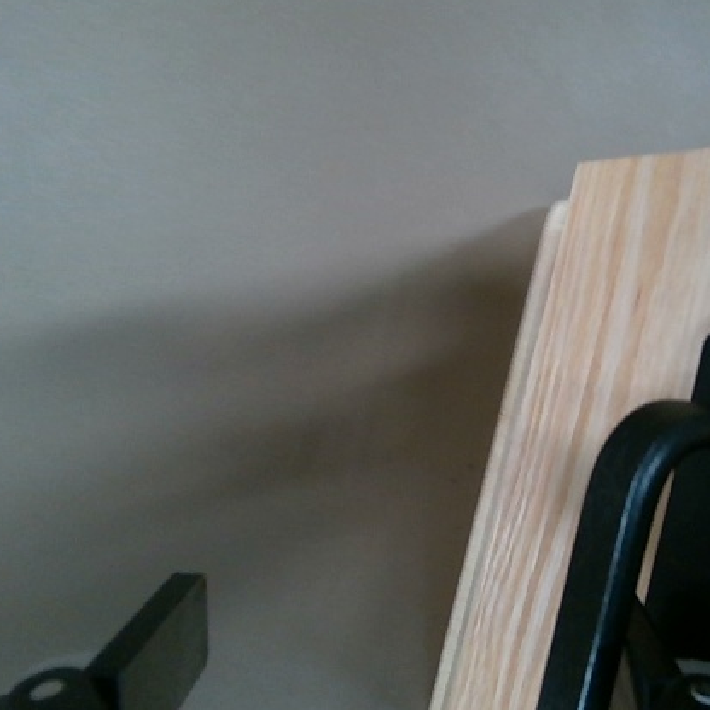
If you want to line up with the handle bar at pixel 620,555, is it a left or a right move?
Answer:
right
